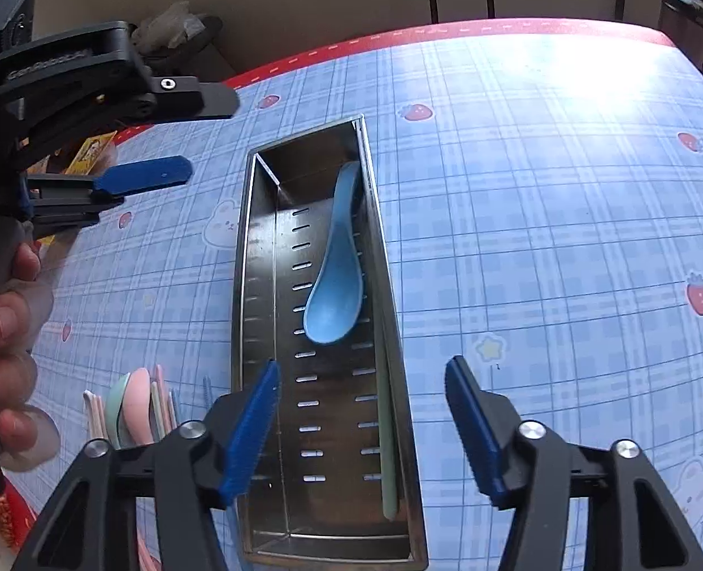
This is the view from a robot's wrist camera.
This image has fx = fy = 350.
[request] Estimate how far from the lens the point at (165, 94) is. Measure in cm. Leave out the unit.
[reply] 10.6
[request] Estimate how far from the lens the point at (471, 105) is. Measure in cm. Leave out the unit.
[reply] 26.3
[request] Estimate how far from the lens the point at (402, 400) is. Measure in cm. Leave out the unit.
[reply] 15.3
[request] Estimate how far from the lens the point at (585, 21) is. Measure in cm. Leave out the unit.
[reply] 27.4
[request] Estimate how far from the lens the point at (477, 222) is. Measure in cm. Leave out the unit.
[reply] 22.0
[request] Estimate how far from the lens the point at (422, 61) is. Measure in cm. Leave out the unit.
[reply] 30.7
